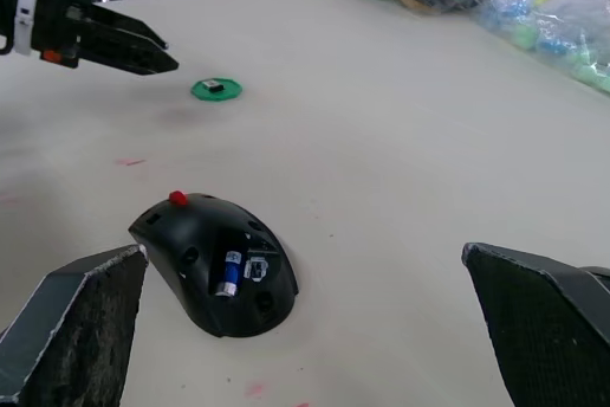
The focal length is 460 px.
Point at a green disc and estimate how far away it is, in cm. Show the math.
Location: (233, 90)
Opposite edges: (192, 89), (241, 89)
Apparent size = 241 − 192 = 49 px
Physical size ≈ 4.8 cm
Distance from the camera = focal length × physical size / apparent size = 460 × 4.8 / 49 = 45.1 cm
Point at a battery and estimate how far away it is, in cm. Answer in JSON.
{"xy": [228, 286], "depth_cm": 22.1}
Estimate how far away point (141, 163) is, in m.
0.343
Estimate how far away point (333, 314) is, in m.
0.230
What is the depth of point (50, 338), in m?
0.061
